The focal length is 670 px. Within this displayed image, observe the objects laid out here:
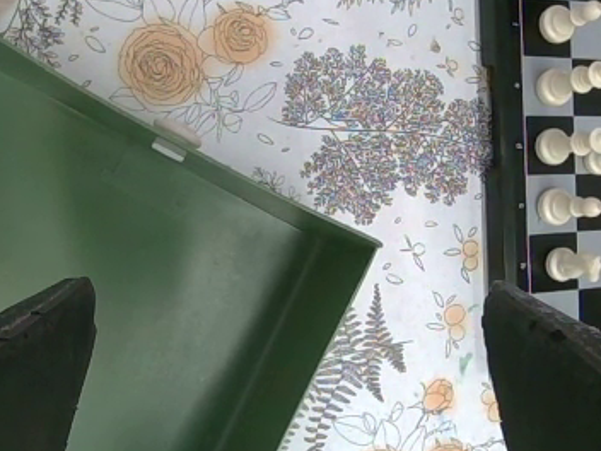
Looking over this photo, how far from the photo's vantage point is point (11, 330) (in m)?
0.108

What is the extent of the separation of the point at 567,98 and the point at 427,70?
0.248 feet

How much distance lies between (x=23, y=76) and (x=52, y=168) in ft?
0.134

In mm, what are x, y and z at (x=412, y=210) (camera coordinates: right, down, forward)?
(59, -8, 350)

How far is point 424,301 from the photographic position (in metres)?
0.353

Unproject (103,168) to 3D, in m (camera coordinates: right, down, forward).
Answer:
(-0.088, -0.026, 0.297)

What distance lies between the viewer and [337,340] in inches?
13.30

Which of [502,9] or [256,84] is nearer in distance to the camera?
[256,84]

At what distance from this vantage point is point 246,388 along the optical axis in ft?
1.056

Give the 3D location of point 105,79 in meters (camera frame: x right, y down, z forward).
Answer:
(-0.088, -0.066, 0.299)

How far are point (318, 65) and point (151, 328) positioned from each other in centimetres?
15.1

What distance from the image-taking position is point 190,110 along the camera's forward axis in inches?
12.25

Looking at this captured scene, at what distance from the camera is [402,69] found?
346mm

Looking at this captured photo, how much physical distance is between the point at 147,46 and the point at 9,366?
226 mm

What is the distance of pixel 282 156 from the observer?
1.070 ft

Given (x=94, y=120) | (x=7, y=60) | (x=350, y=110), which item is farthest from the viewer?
(x=350, y=110)

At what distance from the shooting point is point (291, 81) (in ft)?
1.073

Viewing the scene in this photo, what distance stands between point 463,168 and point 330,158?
0.077 m

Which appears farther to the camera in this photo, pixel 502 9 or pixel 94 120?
pixel 502 9

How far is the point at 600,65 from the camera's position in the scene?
1.096 feet

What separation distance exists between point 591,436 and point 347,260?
202mm

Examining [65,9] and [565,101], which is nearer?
[65,9]

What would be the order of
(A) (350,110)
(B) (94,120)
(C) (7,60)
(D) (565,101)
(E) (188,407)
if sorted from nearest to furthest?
(C) (7,60) < (B) (94,120) < (E) (188,407) < (A) (350,110) < (D) (565,101)
